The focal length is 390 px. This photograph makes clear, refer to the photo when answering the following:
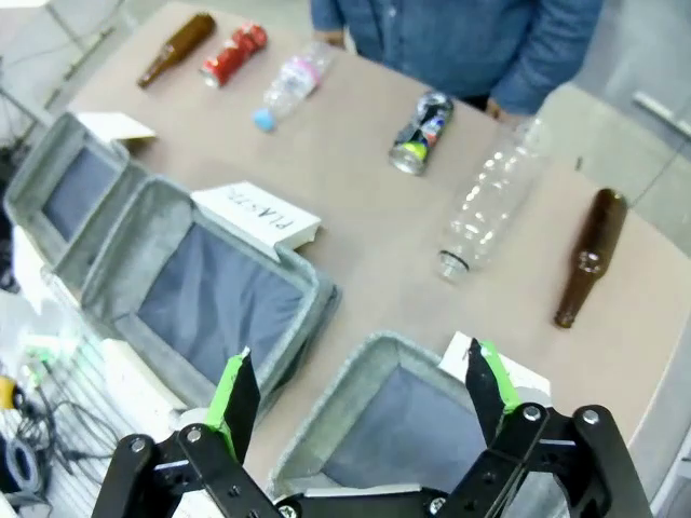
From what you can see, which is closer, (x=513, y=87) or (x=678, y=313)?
(x=678, y=313)

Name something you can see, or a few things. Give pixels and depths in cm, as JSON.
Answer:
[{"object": "shiny red can", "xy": [229, 55], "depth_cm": 56.6}, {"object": "black patterned can", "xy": [421, 132], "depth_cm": 49.3}]

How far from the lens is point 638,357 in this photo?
1.338ft

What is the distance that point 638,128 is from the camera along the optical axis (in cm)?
123.2

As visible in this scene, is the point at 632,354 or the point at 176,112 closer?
the point at 632,354

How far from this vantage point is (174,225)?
0.493 metres

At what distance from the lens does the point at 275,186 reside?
1.720 feet

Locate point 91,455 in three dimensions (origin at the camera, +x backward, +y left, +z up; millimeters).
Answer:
(-571, 497, -363)

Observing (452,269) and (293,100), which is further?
(293,100)

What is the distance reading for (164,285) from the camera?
0.496m

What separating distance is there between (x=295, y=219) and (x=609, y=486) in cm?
41.4

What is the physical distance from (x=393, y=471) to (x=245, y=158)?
1.517ft

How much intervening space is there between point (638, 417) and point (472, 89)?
583 mm

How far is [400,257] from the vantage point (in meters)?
0.480

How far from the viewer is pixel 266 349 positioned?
460 mm

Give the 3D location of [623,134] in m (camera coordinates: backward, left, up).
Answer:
(-1.237, -1.089, 0.528)

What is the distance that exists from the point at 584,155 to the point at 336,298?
1.257 metres

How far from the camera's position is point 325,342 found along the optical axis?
464 mm
